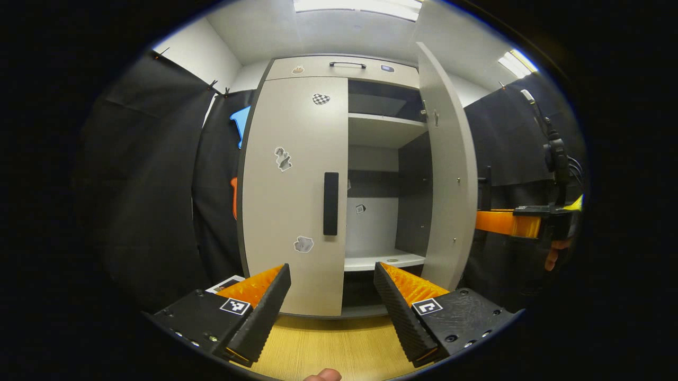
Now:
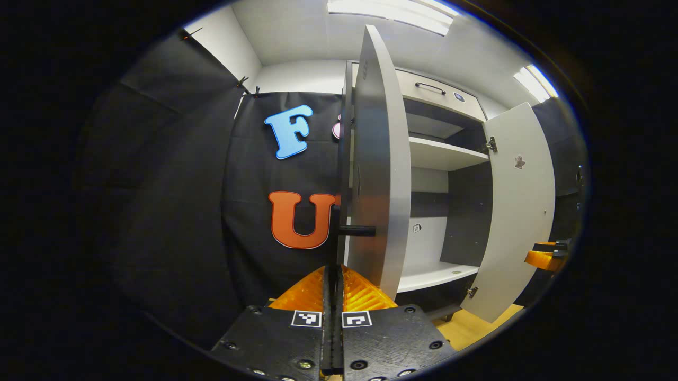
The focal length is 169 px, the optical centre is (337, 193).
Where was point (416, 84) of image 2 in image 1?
[330, 64]
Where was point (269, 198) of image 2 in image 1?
[231, 184]
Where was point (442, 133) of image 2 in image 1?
[388, 109]
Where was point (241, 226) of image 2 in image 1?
[209, 209]
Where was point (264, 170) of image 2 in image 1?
[228, 160]
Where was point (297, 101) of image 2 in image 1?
hidden
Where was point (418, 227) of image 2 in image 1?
[362, 208]
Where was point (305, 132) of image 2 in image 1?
hidden
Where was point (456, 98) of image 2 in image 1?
[383, 69]
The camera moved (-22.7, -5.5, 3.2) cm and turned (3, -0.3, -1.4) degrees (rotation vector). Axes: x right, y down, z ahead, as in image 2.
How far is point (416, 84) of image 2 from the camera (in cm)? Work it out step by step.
Match in image 1: (330, 64)
Lens distortion: too large to triangulate
Depth ≈ 34.7 cm
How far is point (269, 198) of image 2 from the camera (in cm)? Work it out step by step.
Match in image 1: (231, 184)
Lens distortion: too large to triangulate
Depth ≈ 67.3 cm
